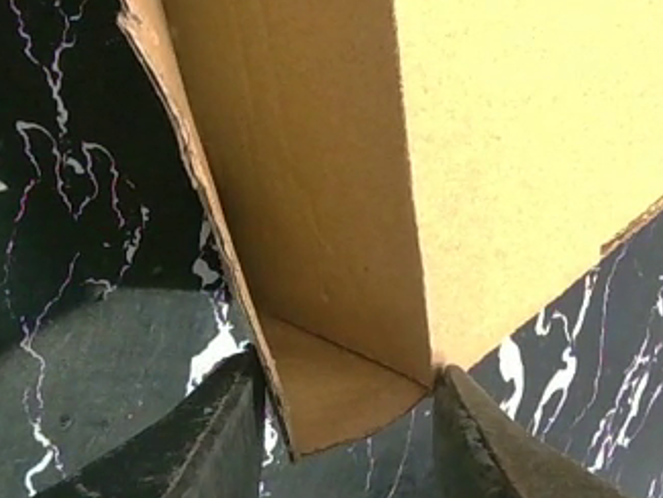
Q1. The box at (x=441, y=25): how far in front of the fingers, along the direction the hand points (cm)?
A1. About 2.5 centimetres along the axis.

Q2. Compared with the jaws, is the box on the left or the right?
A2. The box? right.

